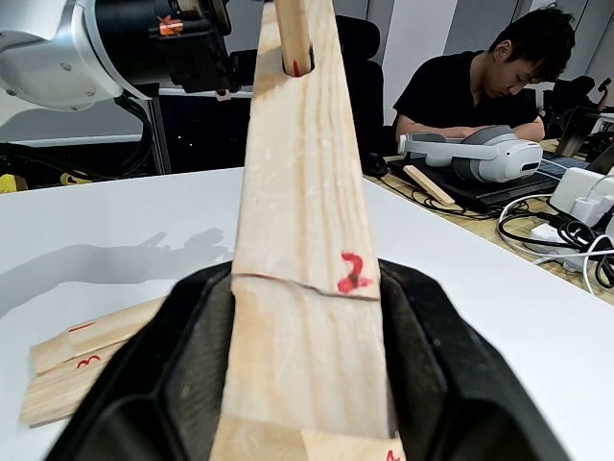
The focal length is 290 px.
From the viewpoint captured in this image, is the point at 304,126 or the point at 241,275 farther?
the point at 304,126

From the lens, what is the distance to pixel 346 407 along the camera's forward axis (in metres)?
0.066

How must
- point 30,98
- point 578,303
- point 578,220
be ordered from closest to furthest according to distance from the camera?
point 30,98
point 578,303
point 578,220

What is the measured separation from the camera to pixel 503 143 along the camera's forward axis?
1.847ft

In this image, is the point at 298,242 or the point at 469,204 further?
the point at 469,204

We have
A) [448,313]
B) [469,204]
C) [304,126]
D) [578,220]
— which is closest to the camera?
[448,313]

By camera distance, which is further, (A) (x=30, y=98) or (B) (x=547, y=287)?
(B) (x=547, y=287)

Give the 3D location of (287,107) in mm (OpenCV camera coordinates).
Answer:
(-7, -51, 107)

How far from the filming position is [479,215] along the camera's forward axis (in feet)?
1.793

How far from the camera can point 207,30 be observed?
18.2 centimetres

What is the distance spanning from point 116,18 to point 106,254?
26.5 cm

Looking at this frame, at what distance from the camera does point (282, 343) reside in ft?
0.234

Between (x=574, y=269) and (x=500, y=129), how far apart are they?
324mm

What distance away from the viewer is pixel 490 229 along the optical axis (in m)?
0.508

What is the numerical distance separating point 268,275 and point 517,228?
22.36 inches

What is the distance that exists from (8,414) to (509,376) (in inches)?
11.96

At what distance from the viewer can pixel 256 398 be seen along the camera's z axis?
68mm

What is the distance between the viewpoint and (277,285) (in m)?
0.076

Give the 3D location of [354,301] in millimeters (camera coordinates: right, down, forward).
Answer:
(12, 13, 73)

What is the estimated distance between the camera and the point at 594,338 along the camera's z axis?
0.978 feet

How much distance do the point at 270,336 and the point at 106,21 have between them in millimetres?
227

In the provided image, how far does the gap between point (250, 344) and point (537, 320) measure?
1.188 ft

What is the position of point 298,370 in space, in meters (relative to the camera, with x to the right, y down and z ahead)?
(-0.002, 0.029, 0.069)
